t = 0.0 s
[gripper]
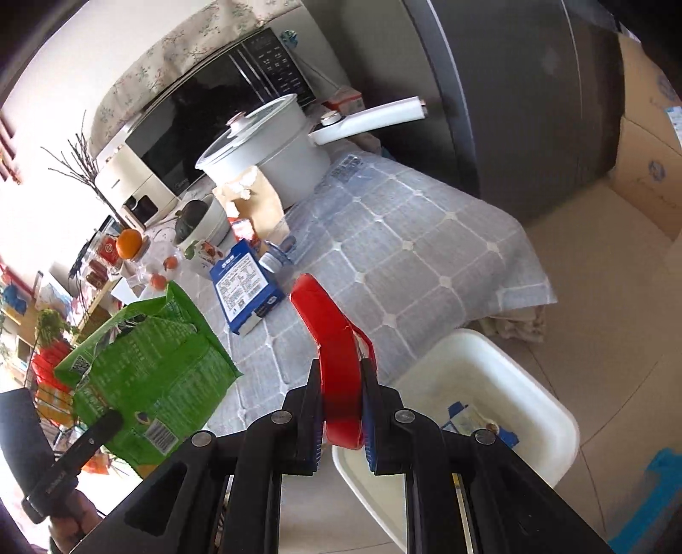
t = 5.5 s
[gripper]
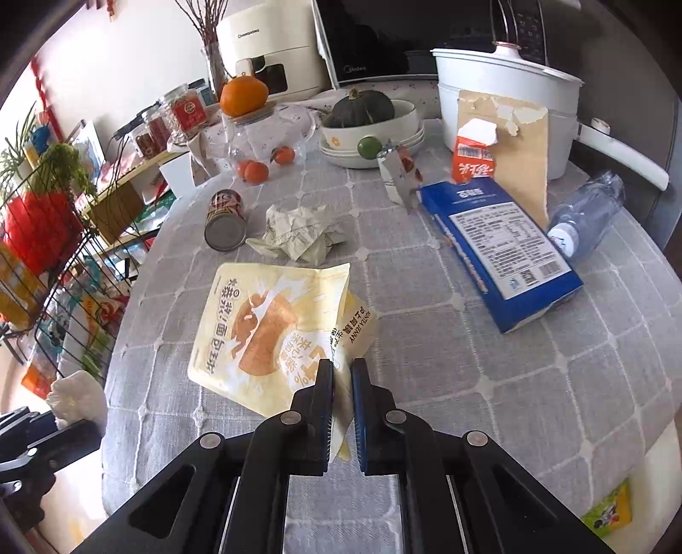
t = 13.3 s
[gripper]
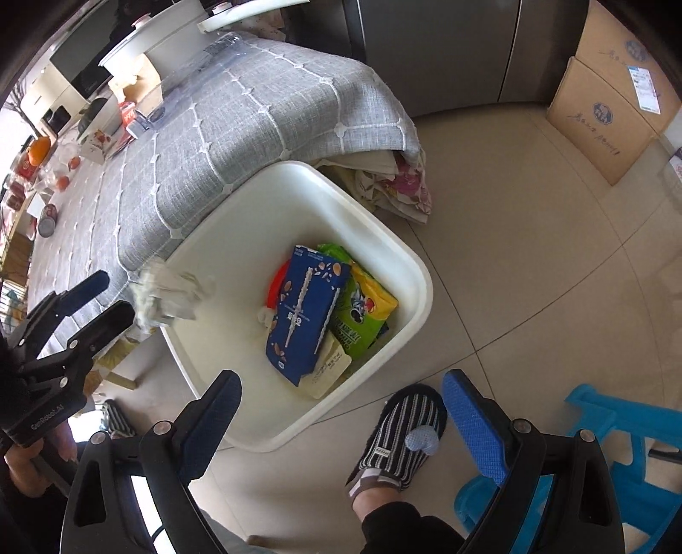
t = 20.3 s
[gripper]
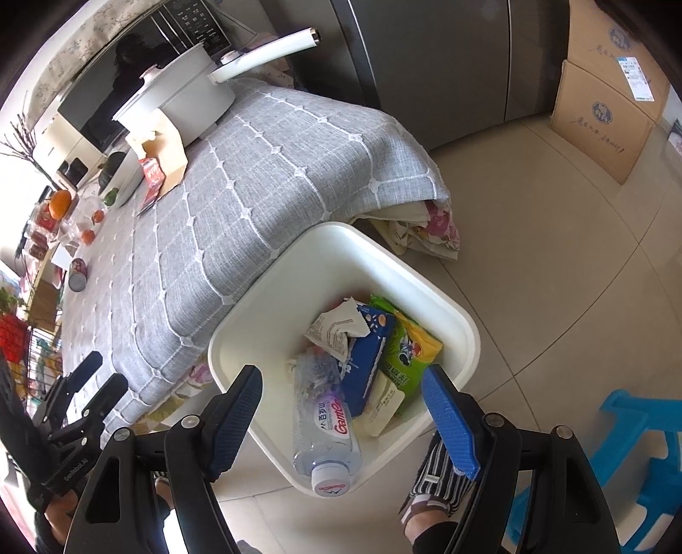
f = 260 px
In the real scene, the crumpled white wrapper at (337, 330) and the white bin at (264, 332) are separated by 104 mm, point to point.
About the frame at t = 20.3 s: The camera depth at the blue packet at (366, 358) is 355 mm.
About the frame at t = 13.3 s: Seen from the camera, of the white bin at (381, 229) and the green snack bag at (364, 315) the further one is the green snack bag.
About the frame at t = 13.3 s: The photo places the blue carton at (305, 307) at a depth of 352 mm.
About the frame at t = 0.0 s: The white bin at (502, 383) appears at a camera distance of 280 mm.
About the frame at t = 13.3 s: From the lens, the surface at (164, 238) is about 215 mm away.
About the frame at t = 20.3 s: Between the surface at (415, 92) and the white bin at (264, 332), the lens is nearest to the white bin at (264, 332).
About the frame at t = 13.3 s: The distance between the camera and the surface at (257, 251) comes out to 324 mm.
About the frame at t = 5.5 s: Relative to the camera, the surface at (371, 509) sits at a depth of 116 mm.
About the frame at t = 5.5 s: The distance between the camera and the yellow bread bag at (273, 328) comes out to 140 mm.
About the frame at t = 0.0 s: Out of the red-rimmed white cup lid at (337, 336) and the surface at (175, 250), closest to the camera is the red-rimmed white cup lid at (337, 336).
